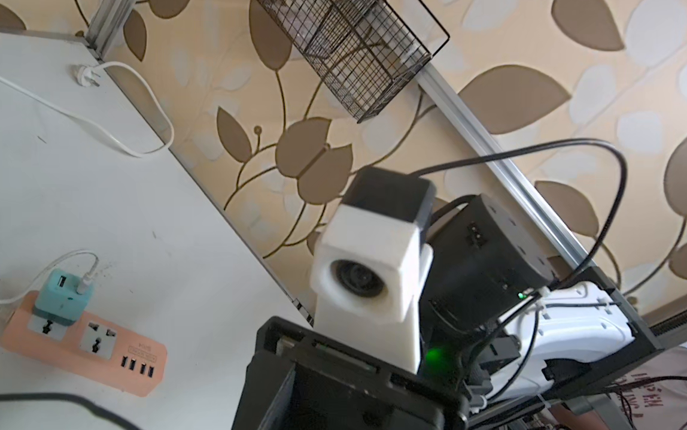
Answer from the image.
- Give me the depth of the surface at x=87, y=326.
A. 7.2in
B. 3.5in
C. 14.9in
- C
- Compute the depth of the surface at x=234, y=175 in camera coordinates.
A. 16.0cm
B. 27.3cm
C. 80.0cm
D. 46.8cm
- C
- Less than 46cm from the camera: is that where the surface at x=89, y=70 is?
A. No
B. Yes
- A
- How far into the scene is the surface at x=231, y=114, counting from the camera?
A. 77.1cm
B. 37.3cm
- A
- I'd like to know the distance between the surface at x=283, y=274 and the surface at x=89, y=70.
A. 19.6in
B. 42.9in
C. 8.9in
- A
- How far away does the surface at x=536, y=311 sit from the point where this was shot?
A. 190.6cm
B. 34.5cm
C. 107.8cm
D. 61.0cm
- B
